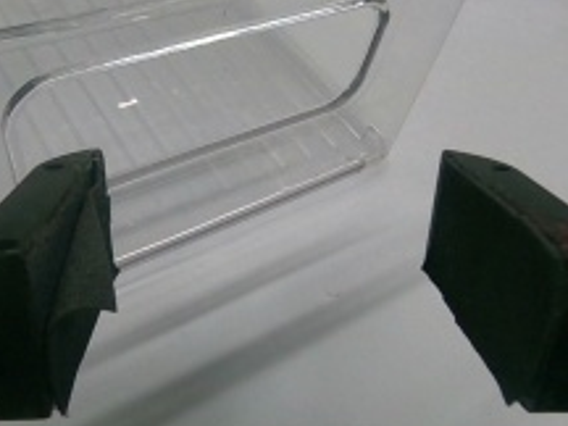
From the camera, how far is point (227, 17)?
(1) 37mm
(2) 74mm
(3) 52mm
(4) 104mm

(4)

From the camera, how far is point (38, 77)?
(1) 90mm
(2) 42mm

(1)

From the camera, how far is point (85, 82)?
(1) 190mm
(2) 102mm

(1)

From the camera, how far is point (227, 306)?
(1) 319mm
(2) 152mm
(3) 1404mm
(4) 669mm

(2)

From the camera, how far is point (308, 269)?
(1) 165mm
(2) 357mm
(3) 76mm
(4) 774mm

(1)

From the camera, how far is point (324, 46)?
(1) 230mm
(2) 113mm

(1)

